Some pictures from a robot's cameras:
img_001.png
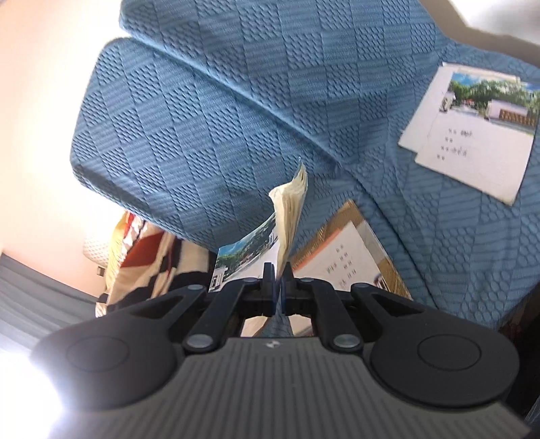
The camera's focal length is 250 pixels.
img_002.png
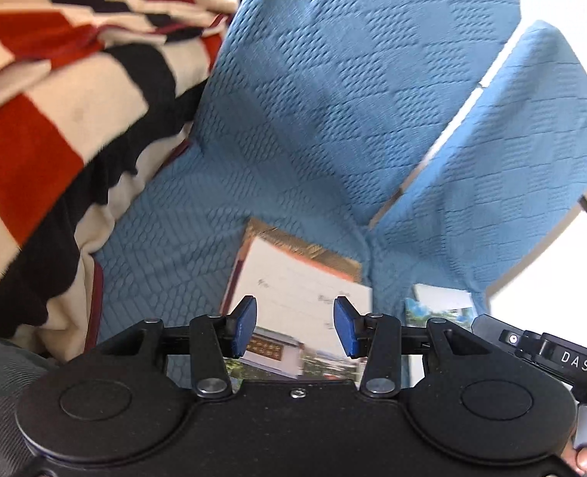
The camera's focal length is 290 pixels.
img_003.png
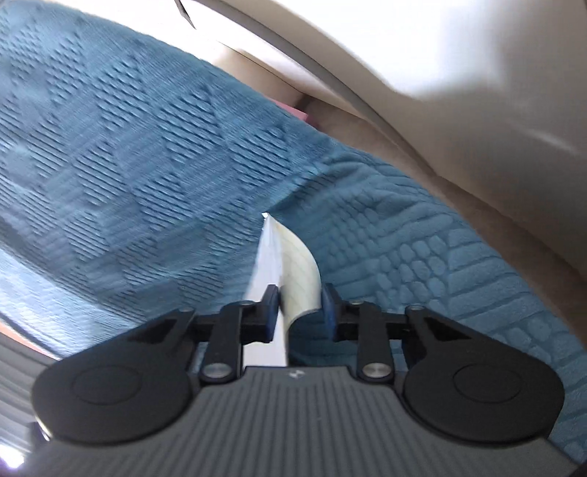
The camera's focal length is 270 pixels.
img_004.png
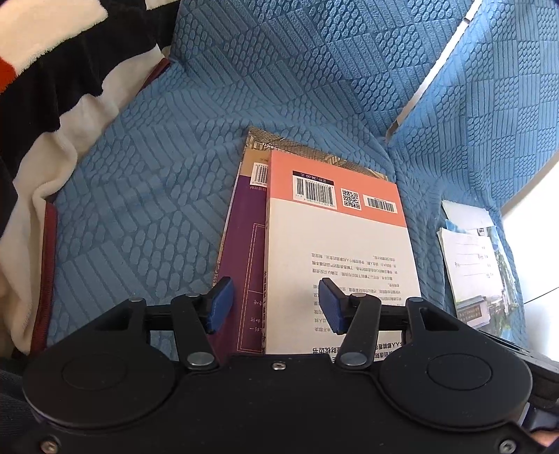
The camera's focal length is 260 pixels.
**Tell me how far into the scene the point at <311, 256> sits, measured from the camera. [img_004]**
That's 7.6 inches.

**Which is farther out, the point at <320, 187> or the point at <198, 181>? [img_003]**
The point at <198, 181> is further away.

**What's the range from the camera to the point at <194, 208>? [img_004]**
Roughly 8.7 inches.

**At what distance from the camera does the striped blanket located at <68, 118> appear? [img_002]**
Roughly 7.0 inches.

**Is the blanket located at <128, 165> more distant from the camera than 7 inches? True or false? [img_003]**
True

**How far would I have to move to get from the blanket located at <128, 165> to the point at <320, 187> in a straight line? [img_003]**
Around 8.2 inches.

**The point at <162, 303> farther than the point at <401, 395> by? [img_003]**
I'd say 11.9 inches.

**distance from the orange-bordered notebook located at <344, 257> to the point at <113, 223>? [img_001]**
The distance is about 71.0 inches.

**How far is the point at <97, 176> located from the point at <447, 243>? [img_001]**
Around 23.9 inches, point to point.

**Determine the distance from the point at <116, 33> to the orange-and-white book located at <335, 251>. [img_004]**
That's roughly 12.2 inches.

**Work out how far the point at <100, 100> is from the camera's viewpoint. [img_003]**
The camera is 8.1 inches from the point at <100, 100>.

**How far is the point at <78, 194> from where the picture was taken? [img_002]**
I'd say 8.3 inches.

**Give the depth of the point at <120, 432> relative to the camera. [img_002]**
Around 1.5 inches.

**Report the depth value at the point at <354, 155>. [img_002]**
Approximately 17.7 inches.

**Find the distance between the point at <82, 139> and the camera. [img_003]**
8.7 inches or so.

